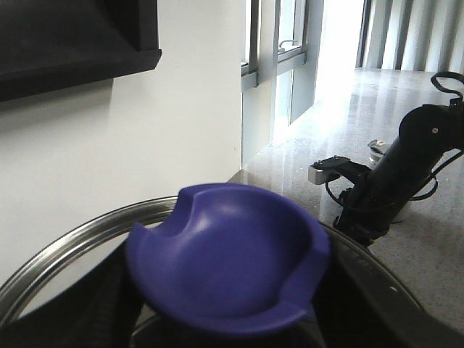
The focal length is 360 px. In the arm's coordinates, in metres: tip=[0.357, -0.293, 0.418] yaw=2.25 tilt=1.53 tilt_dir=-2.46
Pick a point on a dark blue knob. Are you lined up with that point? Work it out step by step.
Dark blue knob: at (228, 259)
Spot straight below the gripper: (231, 261)
Offset right in the image ≈ -0.001 m
Offset up in the image ≈ -0.009 m
Image right, in the arm's axes = (cos(yaw), sin(yaw)) = (cos(2.25), sin(2.25)) = (-0.628, 0.778)
Image up, in the arm's axes = (-sin(yaw), cos(yaw)) = (-0.778, -0.628)
Move = offset right × image right + offset up × image up = -0.001 × (-0.628, 0.778) + (-0.009) × (-0.778, -0.628) = (0.008, 0.005) m
New position = tip + move = (0.357, -0.293) + (0.008, 0.005) = (0.365, -0.288) m
Length of the move = √(0.008² + 0.005²) = 0.009 m
Lined up (within 0.02 m)? 0.009 < 0.02, so yes
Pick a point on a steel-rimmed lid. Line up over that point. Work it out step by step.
Steel-rimmed lid: at (68, 246)
Spot straight below the gripper: (231, 261)
Offset right in the image ≈ -0.077 m
Offset up in the image ≈ 0.047 m
Image right, in the arm's axes = (cos(yaw), sin(yaw)) = (cos(2.25), sin(2.25)) = (-0.628, 0.778)
Image up, in the arm's axes = (-sin(yaw), cos(yaw)) = (-0.778, -0.628)
Move = offset right × image right + offset up × image up = -0.077 × (-0.628, 0.778) + 0.047 × (-0.778, -0.628) = (0.012, -0.089) m
New position = tip + move = (0.357, -0.293) + (0.012, -0.089) = (0.369, -0.382) m
Length of the move = √(0.012² + (-0.089)²) = 0.090 m
Lined up before the move (within 0.02 m)? 0.090 ≥ 0.02, so no
